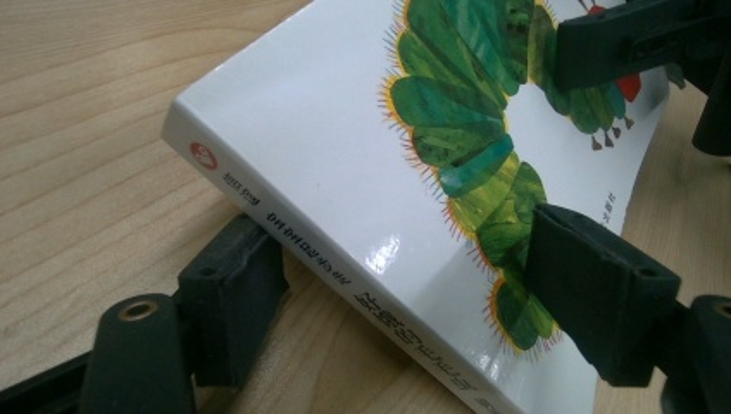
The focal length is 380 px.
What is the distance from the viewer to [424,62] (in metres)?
0.094

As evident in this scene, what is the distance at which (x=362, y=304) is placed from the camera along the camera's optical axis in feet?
0.269

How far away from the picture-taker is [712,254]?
207mm

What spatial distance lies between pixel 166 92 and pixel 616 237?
0.139 meters

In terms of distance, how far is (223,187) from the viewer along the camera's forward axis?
76 mm

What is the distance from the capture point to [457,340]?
3.16 inches

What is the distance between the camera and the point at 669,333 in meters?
0.065

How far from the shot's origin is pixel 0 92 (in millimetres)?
108

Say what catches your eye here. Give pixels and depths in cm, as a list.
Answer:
- cover (345, 156): 7.9 cm

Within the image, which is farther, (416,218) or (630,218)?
(630,218)

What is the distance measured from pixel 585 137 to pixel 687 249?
0.117m

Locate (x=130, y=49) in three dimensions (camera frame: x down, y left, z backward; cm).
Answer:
(-5.7, 8.5, -13.3)

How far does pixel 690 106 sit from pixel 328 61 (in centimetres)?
38.1

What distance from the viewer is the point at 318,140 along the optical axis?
7.7 centimetres

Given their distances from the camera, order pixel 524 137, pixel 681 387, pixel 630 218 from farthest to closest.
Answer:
1. pixel 630 218
2. pixel 524 137
3. pixel 681 387

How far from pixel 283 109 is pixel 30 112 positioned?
0.288ft

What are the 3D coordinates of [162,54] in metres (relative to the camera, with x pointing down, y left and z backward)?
(-0.056, 0.075, -0.137)

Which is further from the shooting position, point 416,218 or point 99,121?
point 99,121
